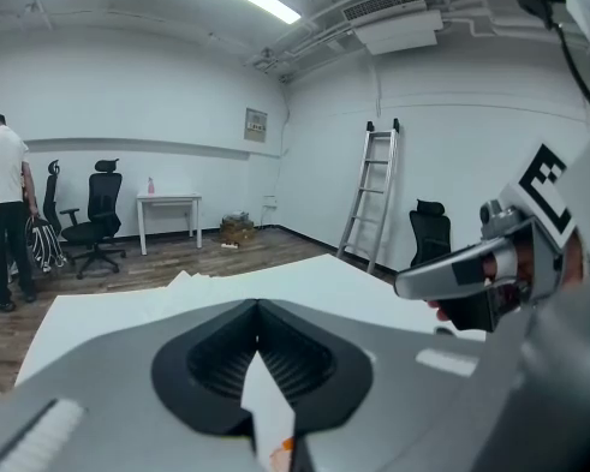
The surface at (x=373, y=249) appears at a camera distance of 1.95 m.
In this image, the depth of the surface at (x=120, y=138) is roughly 1.26 m.
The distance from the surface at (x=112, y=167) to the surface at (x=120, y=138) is 0.46 m.
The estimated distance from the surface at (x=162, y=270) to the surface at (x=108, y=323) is 1.55 m.
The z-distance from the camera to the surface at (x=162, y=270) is 1.45 m.
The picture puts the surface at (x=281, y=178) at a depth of 3.05 m.
